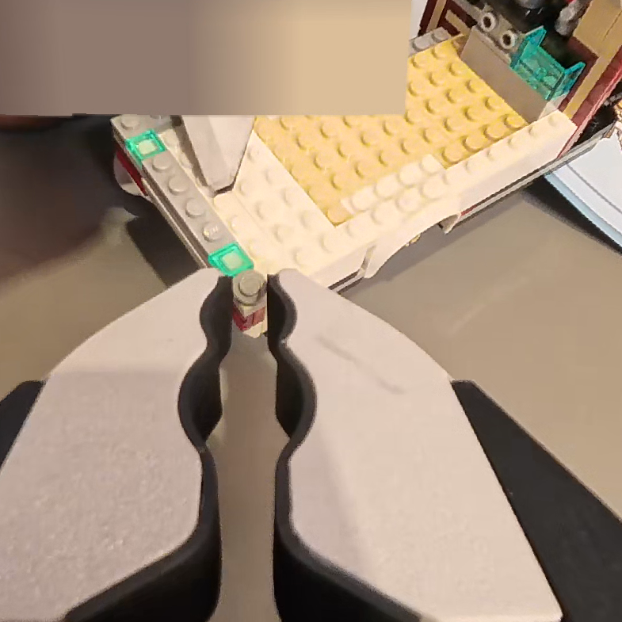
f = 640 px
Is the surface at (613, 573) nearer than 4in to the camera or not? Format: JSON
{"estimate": true}
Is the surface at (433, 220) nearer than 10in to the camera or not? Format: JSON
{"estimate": true}
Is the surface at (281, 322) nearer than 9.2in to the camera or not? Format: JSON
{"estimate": true}
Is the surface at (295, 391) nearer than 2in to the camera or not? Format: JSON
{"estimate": false}
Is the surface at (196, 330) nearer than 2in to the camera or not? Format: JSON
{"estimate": false}
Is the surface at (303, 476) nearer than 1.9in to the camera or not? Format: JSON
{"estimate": false}
